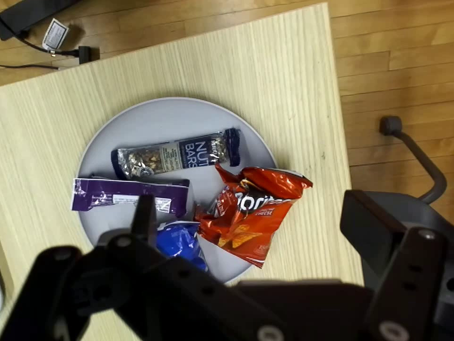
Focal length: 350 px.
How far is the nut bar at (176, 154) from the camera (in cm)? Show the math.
Actual size ≈ 16.0 cm
Endpoints: (112, 164), (239, 146)
Apparent size = √((239 - 112)² + (164 - 146)²) = 128 px
Distance = focal length · actual size / apparent size = 350 · 16.0 / 128 = 43.8 cm
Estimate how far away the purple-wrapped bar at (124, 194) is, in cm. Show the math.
Actual size ≈ 14.5 cm
Endpoints: (72, 191), (187, 198)
Apparent size = √((187 - 72)² + (198 - 191)²) = 115 px
Distance = focal length · actual size / apparent size = 350 · 14.5 / 115 = 44.1 cm
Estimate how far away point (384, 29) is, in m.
1.033
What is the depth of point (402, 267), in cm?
9.0
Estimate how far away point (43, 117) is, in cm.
43.8
